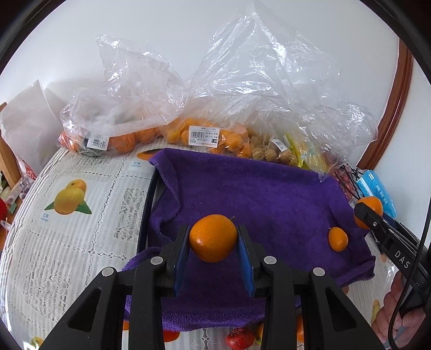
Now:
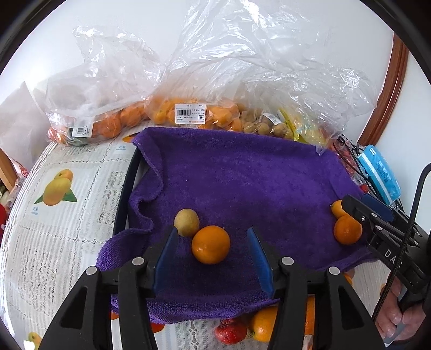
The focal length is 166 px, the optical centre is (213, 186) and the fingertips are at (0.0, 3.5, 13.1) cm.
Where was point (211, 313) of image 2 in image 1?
[224, 323]
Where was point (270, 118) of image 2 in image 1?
[277, 145]
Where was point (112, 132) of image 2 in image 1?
[127, 147]
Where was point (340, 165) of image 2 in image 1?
[340, 190]
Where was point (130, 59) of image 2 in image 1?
[151, 77]
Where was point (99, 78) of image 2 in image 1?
[125, 98]
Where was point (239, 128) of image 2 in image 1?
[249, 154]
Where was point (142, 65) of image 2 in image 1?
[166, 88]
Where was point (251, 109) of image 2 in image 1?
[261, 136]
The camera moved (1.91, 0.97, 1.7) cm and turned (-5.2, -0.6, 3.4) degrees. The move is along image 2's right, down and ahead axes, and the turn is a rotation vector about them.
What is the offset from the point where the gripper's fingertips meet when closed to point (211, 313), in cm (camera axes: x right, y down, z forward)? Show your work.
Same point in image 1: (224, 323)
Lens distortion: too large to triangulate
Estimated depth ≈ 9.1 cm
Right of the camera ≈ -0.1 cm
Down from the camera ≈ 8.9 cm
From the fingertips = (right, down, depth) - fingertips = (-0.1, 8.9, 9.1) - (0.0, 3.5, 13.1) = (-0.1, 5.4, -4.0) cm
Between the fingers? no
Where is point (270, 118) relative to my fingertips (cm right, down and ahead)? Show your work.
Same point in image 1: (277, 145)
Lens distortion: too large to triangulate
Estimated depth ≈ 28.1 cm
Right of the camera ≈ 10.8 cm
Down from the camera ≈ -12.9 cm
From the fingertips = (right, down, depth) - fingertips = (10.8, -12.9, 28.1) - (0.0, 3.5, 13.1) = (10.8, -16.4, 15.0) cm
Between the fingers? no
